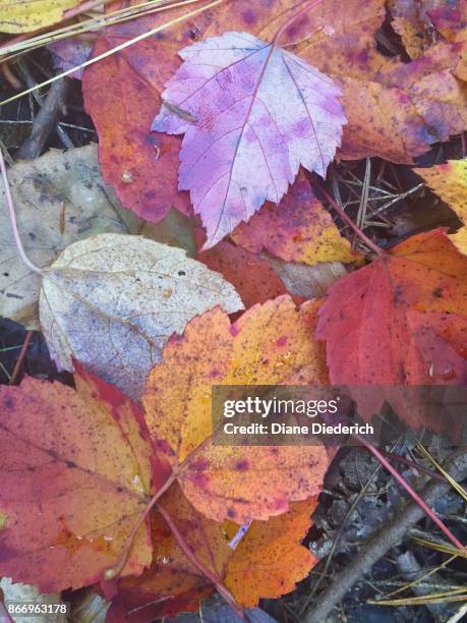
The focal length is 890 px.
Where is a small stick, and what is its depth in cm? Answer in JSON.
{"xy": [44, 121], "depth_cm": 29.1}
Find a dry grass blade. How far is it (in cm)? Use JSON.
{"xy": [421, 577], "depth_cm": 27.9}
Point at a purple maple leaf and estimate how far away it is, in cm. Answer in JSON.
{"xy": [247, 126], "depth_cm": 26.3}
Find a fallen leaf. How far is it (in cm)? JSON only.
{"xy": [236, 362], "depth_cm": 25.6}
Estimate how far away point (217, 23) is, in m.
0.273
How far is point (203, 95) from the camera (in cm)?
26.4
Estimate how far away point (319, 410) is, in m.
0.264
